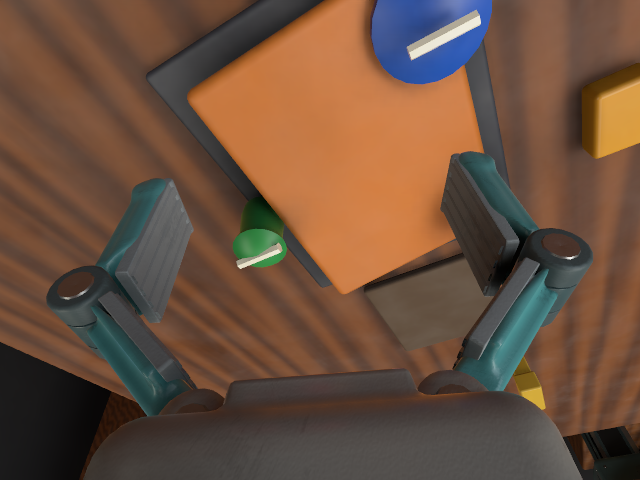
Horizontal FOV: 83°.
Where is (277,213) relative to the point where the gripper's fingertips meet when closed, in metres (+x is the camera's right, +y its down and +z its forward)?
(-0.023, 0.002, 0.085)

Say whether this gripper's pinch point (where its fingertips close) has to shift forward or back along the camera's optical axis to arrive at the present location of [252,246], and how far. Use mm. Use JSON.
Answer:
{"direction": "forward", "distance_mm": 72}

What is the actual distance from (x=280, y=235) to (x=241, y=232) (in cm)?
2.2

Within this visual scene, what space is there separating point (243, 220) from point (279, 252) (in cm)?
3.3

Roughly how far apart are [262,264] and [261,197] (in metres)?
0.04

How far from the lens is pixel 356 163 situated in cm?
20.7

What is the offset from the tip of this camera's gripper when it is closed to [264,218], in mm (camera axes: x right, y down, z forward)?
(-31, 5, 82)

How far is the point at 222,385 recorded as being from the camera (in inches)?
17.39

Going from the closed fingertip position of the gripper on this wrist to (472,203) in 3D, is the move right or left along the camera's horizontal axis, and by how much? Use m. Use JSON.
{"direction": "right", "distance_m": 0.049}

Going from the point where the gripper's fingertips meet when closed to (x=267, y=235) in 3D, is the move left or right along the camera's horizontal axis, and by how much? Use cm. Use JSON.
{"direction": "left", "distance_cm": 2.7}

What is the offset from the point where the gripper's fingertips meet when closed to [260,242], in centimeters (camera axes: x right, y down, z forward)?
(-3.1, 1.9, 7.1)

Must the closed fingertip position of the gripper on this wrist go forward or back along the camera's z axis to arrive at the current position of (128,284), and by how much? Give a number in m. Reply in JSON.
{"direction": "back", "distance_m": 0.036}

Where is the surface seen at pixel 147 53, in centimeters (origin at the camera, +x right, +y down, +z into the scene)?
(-8.6, -9.3, 18.3)

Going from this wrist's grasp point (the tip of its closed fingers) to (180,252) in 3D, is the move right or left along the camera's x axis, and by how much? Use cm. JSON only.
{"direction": "left", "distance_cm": 4.7}

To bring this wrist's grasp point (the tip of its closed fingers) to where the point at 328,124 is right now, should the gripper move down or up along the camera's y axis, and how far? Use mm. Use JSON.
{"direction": "up", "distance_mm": 42}

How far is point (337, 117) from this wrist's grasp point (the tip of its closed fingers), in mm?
70

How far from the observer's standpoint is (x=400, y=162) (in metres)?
0.21

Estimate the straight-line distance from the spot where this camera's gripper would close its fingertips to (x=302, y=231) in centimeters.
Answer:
9.6

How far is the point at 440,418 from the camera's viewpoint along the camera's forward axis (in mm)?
52

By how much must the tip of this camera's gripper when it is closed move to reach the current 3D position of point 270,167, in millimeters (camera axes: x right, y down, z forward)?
(-24, -22, 63)
